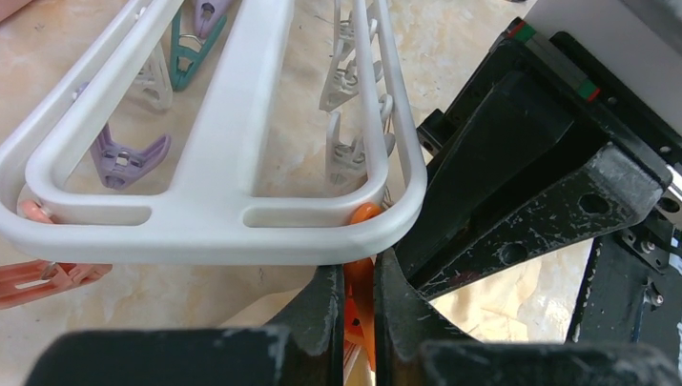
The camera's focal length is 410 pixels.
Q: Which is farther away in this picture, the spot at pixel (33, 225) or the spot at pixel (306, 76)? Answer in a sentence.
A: Out of the spot at pixel (33, 225) and the spot at pixel (306, 76), the one further from the camera is the spot at pixel (306, 76).
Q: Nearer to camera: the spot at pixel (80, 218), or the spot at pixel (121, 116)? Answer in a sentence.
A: Between the spot at pixel (80, 218) and the spot at pixel (121, 116), the one closer to the camera is the spot at pixel (80, 218).
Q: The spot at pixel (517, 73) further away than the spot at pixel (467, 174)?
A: No.
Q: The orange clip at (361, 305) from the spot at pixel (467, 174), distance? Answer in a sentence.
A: The orange clip at (361, 305) and the spot at pixel (467, 174) are 5.4 centimeters apart.
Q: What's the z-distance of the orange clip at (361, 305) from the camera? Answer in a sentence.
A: Judging by eye, the orange clip at (361, 305) is 12.9 centimeters from the camera.
